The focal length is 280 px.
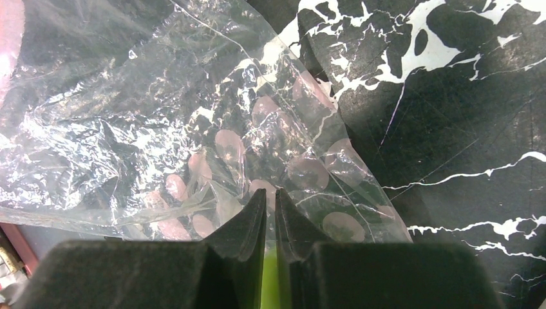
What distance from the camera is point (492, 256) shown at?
13.5 centimetres

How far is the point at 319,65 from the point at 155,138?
5.75 inches

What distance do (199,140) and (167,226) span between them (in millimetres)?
106

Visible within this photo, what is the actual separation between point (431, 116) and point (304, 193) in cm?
8.2

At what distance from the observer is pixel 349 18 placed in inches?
5.06

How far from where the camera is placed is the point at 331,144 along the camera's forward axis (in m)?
0.15

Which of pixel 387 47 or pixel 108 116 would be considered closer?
pixel 387 47

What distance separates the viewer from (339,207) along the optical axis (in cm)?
16.6

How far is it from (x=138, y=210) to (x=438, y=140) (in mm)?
260

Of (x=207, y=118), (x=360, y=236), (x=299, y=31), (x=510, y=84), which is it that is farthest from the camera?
(x=207, y=118)

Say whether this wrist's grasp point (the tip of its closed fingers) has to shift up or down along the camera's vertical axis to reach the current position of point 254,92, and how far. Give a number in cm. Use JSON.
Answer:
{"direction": "up", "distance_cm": 5.8}

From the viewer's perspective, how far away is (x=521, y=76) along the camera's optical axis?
0.11 m

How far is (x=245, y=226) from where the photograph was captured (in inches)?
3.60

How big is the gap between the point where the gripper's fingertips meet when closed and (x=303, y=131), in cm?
4.0

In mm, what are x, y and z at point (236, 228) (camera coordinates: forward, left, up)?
(90, 12, -23)

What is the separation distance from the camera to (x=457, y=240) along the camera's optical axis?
5.56 inches

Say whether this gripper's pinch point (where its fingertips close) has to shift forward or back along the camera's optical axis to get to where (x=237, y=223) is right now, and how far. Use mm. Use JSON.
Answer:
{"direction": "back", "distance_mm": 56}

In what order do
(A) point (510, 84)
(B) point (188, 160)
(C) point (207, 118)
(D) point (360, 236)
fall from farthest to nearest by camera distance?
(B) point (188, 160) → (C) point (207, 118) → (D) point (360, 236) → (A) point (510, 84)

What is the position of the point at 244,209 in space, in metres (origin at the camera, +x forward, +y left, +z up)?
(0.110, 0.012, -0.021)

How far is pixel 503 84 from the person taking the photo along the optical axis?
11.0 cm

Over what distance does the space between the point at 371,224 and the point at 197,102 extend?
0.446 feet

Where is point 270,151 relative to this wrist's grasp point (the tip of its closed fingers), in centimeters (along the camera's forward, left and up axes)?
(2.8, 0.0, 2.3)

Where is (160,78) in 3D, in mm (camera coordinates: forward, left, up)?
(195, 80, 56)

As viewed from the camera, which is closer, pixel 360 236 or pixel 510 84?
pixel 510 84

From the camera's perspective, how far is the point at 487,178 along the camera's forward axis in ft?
0.41

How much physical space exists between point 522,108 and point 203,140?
0.574 ft
